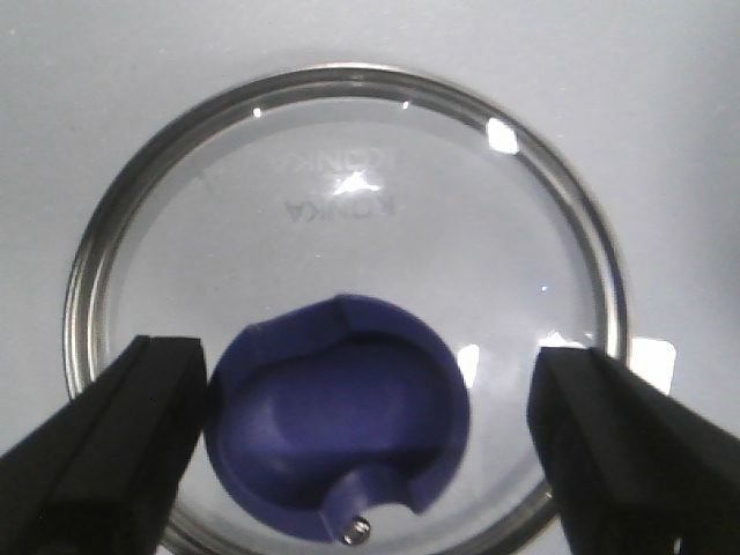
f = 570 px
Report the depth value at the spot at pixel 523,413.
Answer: Approx. 18.7 centimeters.
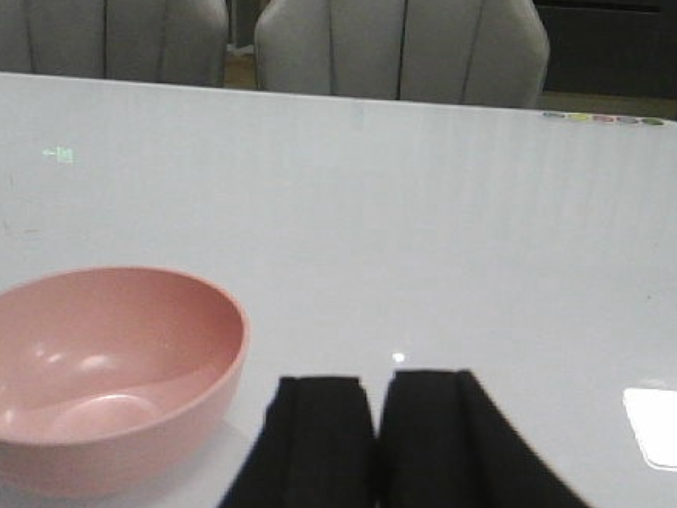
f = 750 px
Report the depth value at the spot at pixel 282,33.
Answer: Approx. 117.6 centimeters.
